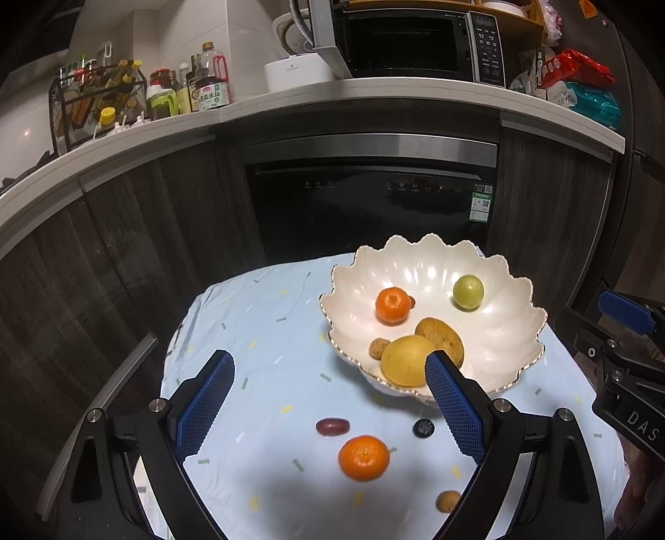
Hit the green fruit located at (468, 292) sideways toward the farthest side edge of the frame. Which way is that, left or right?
left
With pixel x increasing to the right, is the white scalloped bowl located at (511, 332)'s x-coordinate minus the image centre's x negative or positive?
positive
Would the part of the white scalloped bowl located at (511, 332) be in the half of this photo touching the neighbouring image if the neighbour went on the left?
no
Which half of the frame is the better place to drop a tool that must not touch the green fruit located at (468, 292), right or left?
left
